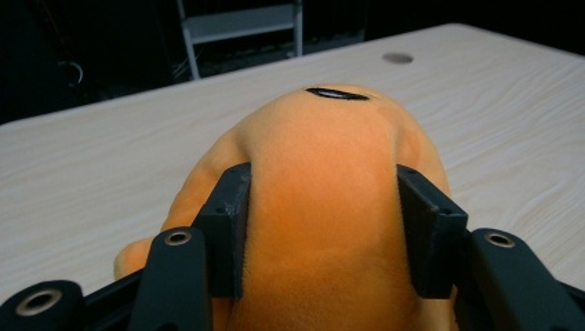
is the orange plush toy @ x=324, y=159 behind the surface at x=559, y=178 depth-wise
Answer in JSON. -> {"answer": false}
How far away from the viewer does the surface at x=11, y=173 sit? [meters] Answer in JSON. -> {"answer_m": 0.285}
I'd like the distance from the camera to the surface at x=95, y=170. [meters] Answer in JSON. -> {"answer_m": 0.286}
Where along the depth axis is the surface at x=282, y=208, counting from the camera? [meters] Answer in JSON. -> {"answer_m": 0.085}
